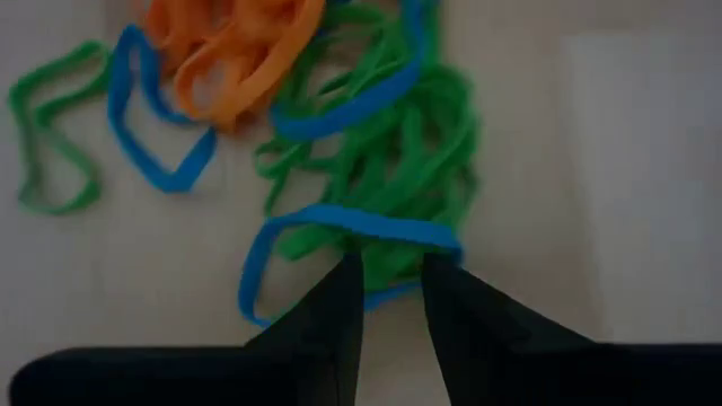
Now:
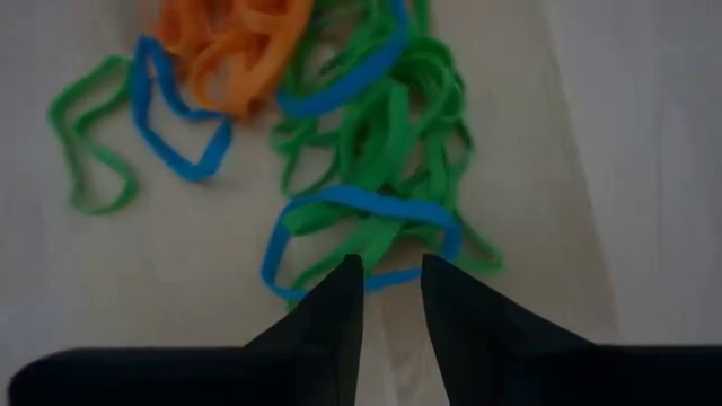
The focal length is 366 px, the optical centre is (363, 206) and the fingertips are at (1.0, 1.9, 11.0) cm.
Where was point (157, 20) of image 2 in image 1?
[148, 9]
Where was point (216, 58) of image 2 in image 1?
[207, 60]
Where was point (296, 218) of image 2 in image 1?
[279, 235]
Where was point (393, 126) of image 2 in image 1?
[396, 158]
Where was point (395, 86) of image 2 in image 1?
[404, 117]
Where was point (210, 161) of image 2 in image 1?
[189, 171]
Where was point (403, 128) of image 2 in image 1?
[407, 160]
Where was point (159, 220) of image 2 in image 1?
[121, 228]
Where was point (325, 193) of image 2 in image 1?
[315, 210]
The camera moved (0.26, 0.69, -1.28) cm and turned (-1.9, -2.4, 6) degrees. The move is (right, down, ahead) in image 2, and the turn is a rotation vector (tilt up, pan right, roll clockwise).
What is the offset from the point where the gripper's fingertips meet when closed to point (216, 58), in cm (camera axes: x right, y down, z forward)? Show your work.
In image 1: (207, 60)
Lens distortion: small
Corrected for the turn = (207, 60) rotated by (1.9, 2.4, -6) degrees = (208, 65)
Shift in x = 208 - 216 = -8 px, too small to triangulate
Depth: about 14.1 cm
Right of the camera = (x - centre x) * depth / focal length = (216 - 363) * 14.1 / 366 = -5.7 cm
Down from the camera = (y - centre y) * depth / focal length = (58 - 206) * 14.1 / 366 = -5.7 cm
From the fingertips = (right, down, depth) - fingertips = (-5.7, -5.7, 14.1) - (1.0, 1.9, 11.0) = (-6.7, -7.6, 3.1) cm
Is that point where the fingertips would close? no
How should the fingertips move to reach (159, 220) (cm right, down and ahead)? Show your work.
In image 1: (121, 228)
Lens distortion: small
Corrected for the turn = (121, 228) rotated by (1.9, 2.4, -6) degrees = (146, 239)
Shift in y = 239 - 220 = 19 px
Pixels from centre = 239 - 206 = 33 px
Depth = (focal length * move down - pixels from centre * move ahead) / shift = (366 * 0.69 - 33 * (-1.28)) / 19 = (252.54 - (-42.24)) / 19 = 294.78 / 19 = 15.5 cm
Right of the camera = (x - centre x) * depth / focal length = (159 - 363) * 15.5 / 366 = -8.6 cm
Down from the camera = (y - centre y) * depth / focal length = (220 - 206) * 15.5 / 366 = 0.6 cm
From the fingertips = (right, down, depth) - fingertips = (-8.6, 0.6, 15.5) - (1.0, 1.9, 11.0) = (-9.6, -1.3, 4.5) cm
Is that point where the fingertips would close? no
